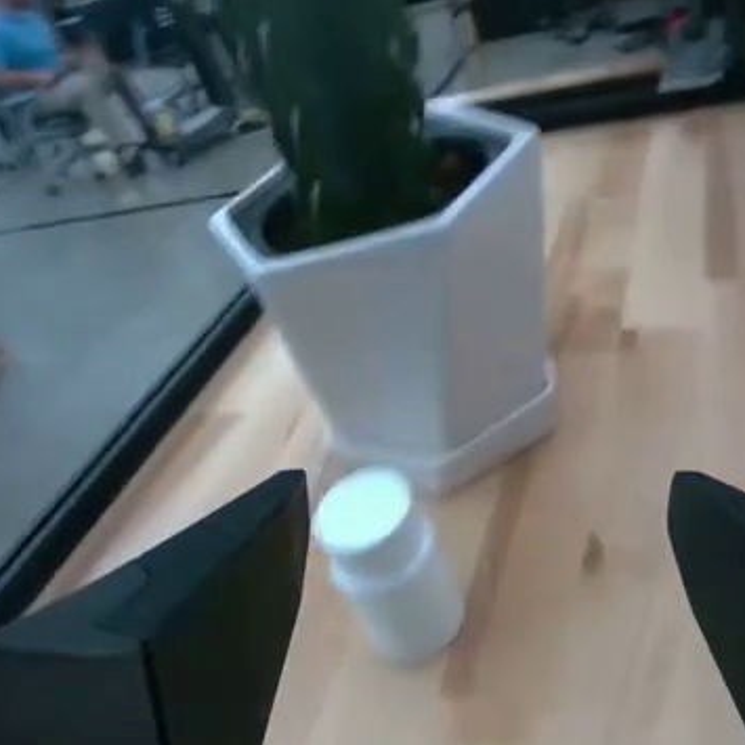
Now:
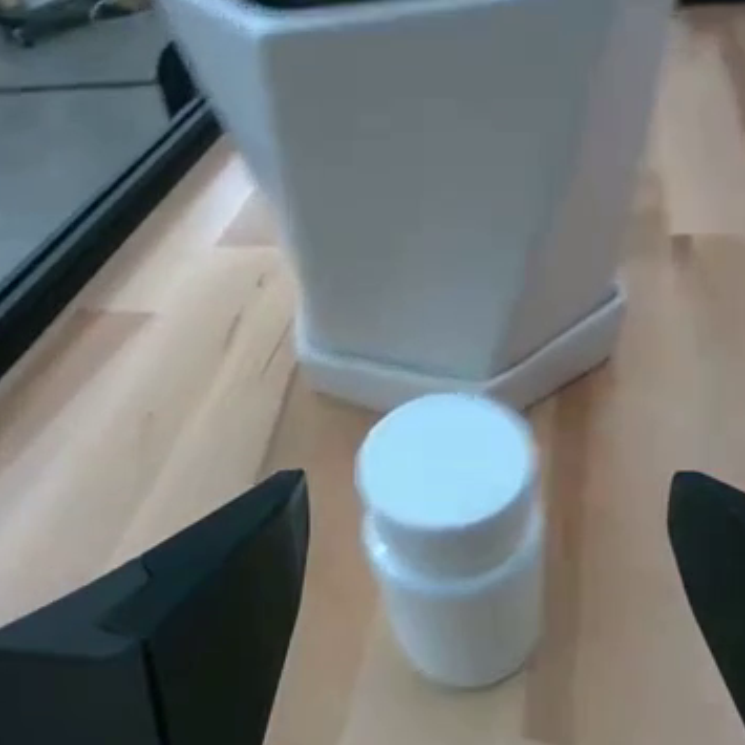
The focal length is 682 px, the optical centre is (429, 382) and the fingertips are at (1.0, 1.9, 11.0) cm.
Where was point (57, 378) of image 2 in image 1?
[172, 470]
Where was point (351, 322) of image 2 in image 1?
[354, 420]
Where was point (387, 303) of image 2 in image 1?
[367, 408]
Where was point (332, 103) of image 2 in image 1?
[308, 305]
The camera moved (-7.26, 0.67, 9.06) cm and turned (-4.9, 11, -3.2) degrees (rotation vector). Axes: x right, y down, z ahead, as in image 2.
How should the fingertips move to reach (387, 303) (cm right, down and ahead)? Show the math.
Match in image 1: (367, 408)
Lens distortion: small
With the camera's turn undone = (367, 408) rotated by (4.9, -11, 3.2) degrees = (231, 342)
Parallax in x = 231 - 387 = -156 px
Pixels from centre = 231 - 429 = -198 px
Depth = (focal length * move right - pixels from centre * move ahead) / parallax = (682 * (-7.26) - (-198) * 9.06) / (-156) = (-4951.32 - (-1793.88)) / (-156) = -3157.44 / (-156) = 20.2 cm
Right of the camera = (x - centre x) * depth / focal length = (387 - 429) * 20.2 / 682 = -1.2 cm
Down from the camera = (y - centre y) * depth / focal length = (303 - 382) * 20.2 / 682 = -2.3 cm
From the fingertips = (right, down, depth) - fingertips = (-1.2, -2.3, 20.2) - (1.0, 1.9, 11.0) = (-2.2, -4.2, 9.2) cm
Between the fingers? no
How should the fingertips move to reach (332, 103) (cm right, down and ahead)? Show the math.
Match in image 1: (308, 305)
Lens distortion: small
With the camera's turn undone = (308, 305) rotated by (4.9, -11, 3.2) degrees = (170, 228)
Parallax in x = 170 - 332 = -162 px
Pixels from centre = 170 - 429 = -259 px
Depth = (focal length * move right - pixels from centre * move ahead) / parallax = (682 * (-7.26) - (-259) * 9.06) / (-162) = (-4951.32 - (-2346.54)) / (-162) = -2604.78 / (-162) = 16.1 cm
Right of the camera = (x - centre x) * depth / focal length = (332 - 429) * 16.1 / 682 = -2.3 cm
Down from the camera = (y - centre y) * depth / focal length = (103 - 382) * 16.1 / 682 = -6.6 cm
From the fingertips = (right, down, depth) - fingertips = (-2.3, -6.6, 16.1) - (1.0, 1.9, 11.0) = (-3.3, -8.5, 5.1) cm
Between the fingers? no
